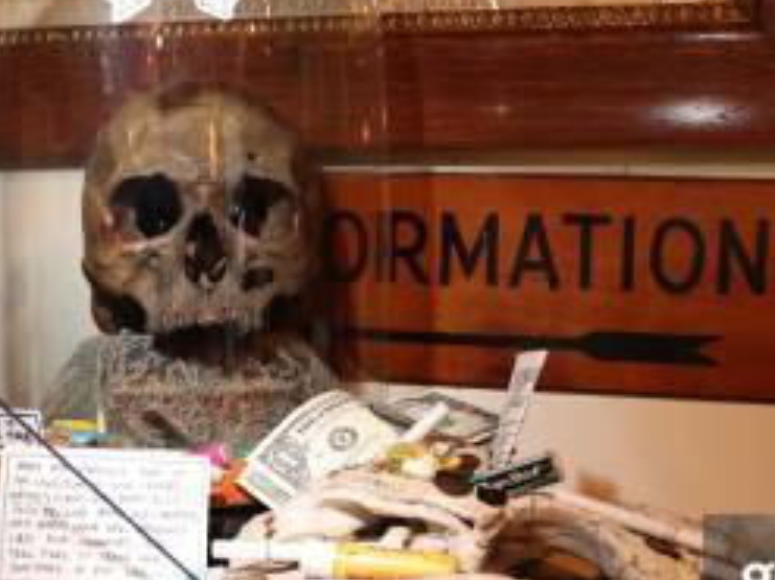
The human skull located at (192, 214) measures 0.14 m across.
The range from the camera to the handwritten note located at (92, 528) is 0.76 m.
